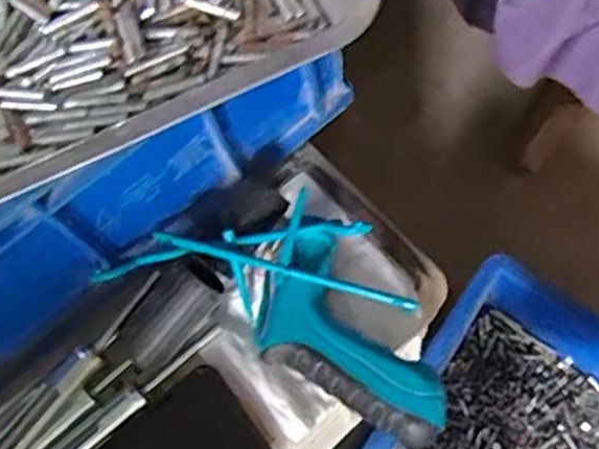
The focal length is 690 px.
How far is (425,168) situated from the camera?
2.538 ft

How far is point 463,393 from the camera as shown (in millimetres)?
624

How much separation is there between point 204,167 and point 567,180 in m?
0.46

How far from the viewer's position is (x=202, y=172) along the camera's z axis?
43.4 centimetres

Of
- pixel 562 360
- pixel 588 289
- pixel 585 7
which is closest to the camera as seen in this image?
pixel 585 7

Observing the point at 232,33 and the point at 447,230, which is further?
the point at 447,230

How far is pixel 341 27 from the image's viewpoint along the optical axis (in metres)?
0.29

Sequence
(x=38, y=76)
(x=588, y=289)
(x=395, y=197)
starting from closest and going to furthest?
1. (x=38, y=76)
2. (x=588, y=289)
3. (x=395, y=197)

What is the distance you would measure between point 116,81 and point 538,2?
0.21 meters

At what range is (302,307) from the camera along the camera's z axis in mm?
415

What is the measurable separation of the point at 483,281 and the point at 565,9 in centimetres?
28.1

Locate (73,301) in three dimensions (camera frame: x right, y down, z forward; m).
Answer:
(-0.137, 0.044, 0.443)

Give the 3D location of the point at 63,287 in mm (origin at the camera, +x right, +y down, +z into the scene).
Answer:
(-137, 34, 423)

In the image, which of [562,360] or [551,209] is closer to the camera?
[562,360]

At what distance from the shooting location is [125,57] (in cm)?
33.0

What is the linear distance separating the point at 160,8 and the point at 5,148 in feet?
0.32

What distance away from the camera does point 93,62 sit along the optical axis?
334 millimetres

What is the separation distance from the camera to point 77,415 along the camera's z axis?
42.7cm

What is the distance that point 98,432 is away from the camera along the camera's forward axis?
42.2cm

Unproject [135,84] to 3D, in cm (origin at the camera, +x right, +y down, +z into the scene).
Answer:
(-7.8, -6.8, 33.0)

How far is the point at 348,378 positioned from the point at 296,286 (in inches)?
2.38

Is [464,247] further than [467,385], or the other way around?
[464,247]

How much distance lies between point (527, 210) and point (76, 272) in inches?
19.42
